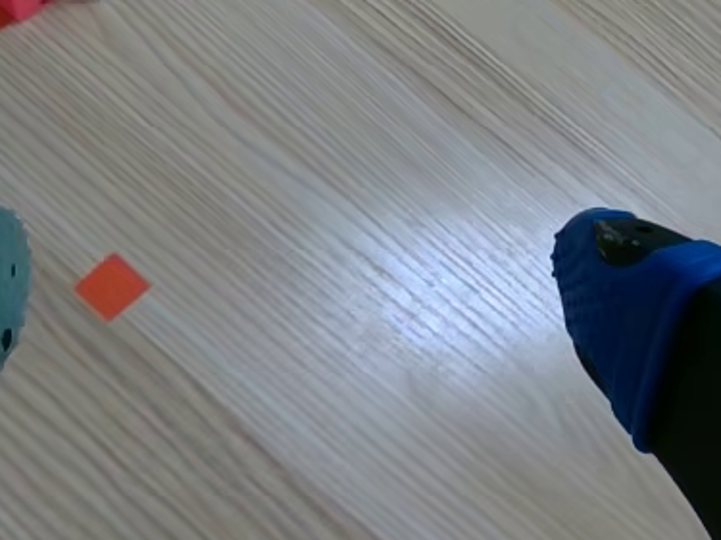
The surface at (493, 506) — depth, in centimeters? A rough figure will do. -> The camera is 29 cm from the surface at (493, 506).
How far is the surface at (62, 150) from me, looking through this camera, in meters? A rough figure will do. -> I'd say 0.28 m.
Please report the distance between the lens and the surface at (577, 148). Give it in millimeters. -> Estimated at 348 mm.
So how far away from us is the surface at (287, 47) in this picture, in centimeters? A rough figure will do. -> Depth: 32 cm.
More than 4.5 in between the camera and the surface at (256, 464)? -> Yes
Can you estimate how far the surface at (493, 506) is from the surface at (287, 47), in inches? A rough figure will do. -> Around 8 in.
